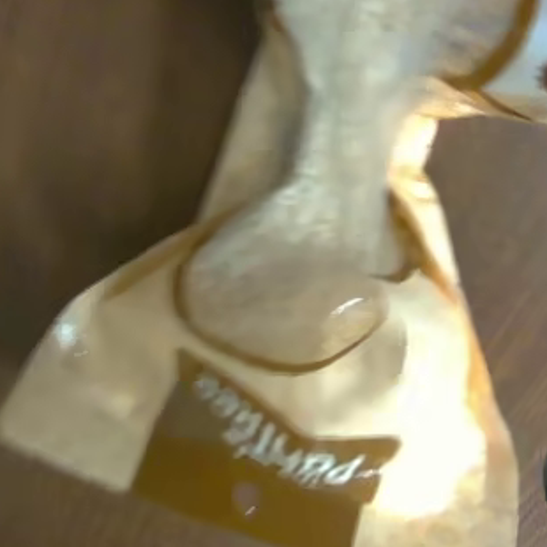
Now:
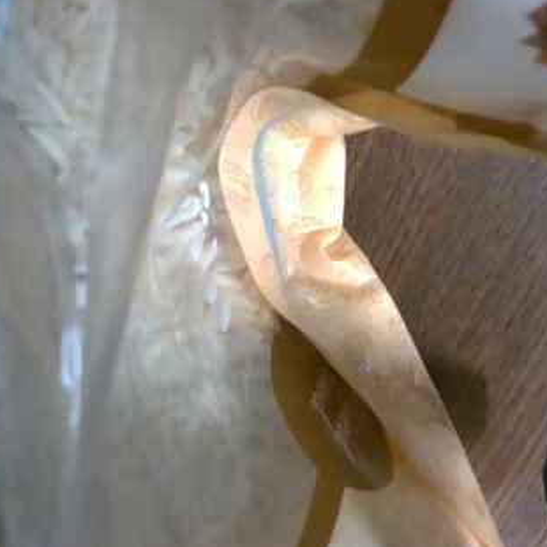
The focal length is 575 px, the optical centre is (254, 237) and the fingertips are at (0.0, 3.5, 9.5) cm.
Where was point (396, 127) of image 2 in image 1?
[484, 114]
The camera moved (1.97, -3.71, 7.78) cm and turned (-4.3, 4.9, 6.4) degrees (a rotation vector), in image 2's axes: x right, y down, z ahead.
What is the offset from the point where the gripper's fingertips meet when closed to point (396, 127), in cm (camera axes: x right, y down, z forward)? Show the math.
In image 1: (484, 114)
Lens distortion: small
Without the rotation = (484, 114) rotated by (4.3, -4.9, -6.4) degrees = (416, 50)
Parallax in y = 50 - 127 = -77 px
Pixels from centre = 50 - 237 = -187 px
Depth = (focal length × move down - pixels from centre × move ahead) / parallax = (575 × (-3.71) - (-187) × 7.78) / (-77) = (-2133.25 - (-1454.86)) / (-77) = -678.39 / (-77) = 8.8 cm
Right of the camera = (x - centre x) × depth / focal length = (396 - 254) × 8.8 / 575 = 2.2 cm
Down from the camera = (y - centre y) × depth / focal length = (127 - 237) × 8.8 / 575 = -1.7 cm
Offset = (right, down, depth) - fingertips = (2.2, -1.7, 8.8) - (0.0, 3.5, 9.5) = (2.2, -5.2, -0.7) cm
Between the fingers? no
